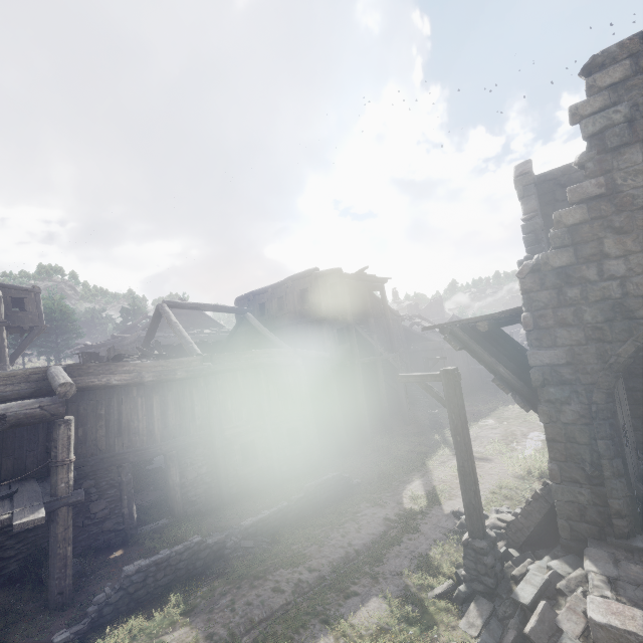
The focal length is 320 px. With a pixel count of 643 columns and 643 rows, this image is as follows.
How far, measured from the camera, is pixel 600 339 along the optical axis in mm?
6531

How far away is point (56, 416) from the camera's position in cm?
782

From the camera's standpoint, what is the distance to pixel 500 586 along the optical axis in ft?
21.3

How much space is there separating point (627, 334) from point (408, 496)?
27.2 ft

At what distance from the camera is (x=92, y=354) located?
1447 cm

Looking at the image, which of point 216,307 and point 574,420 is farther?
point 216,307

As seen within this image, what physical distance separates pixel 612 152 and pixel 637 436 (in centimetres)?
912

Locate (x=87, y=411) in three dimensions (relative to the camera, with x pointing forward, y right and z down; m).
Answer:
(10.07, -7.32, 2.82)

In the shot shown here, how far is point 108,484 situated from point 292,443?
8.41 meters

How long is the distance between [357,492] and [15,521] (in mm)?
10075

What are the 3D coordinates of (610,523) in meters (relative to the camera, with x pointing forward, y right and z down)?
(6.52, 5.85, 4.10)

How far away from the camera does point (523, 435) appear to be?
57.9 ft

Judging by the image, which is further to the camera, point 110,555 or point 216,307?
point 216,307

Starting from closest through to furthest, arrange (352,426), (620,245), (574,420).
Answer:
1. (620,245)
2. (574,420)
3. (352,426)

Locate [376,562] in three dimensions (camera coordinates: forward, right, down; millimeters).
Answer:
(8016, 1365, 5999)

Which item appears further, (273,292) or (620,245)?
(273,292)

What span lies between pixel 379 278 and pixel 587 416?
16.7 metres

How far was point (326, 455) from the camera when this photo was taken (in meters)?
17.7

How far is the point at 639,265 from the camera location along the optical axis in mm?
6145

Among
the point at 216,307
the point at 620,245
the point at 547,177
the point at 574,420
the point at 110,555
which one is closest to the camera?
the point at 620,245

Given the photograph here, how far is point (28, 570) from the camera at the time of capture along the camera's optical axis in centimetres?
847

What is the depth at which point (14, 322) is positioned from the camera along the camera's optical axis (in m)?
22.8

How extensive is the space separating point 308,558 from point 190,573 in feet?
9.77
